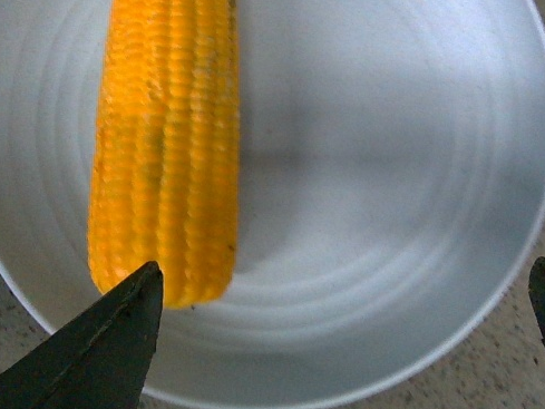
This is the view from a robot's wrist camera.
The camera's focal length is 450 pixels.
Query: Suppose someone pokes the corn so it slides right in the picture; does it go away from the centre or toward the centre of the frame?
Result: toward the centre
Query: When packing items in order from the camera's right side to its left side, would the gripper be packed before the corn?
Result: yes
